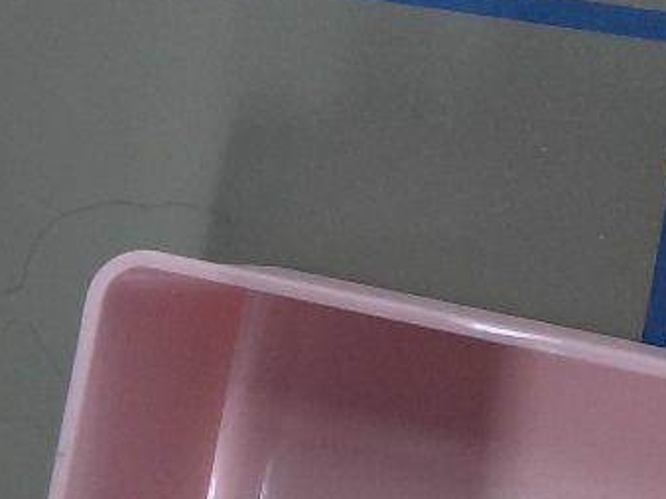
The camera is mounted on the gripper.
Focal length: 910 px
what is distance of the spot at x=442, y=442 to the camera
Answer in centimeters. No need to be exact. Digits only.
32

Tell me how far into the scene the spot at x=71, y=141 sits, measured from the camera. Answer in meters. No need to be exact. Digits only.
0.35

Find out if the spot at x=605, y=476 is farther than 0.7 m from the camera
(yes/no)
no

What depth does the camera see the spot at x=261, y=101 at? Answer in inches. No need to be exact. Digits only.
13

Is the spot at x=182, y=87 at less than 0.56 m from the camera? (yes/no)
yes

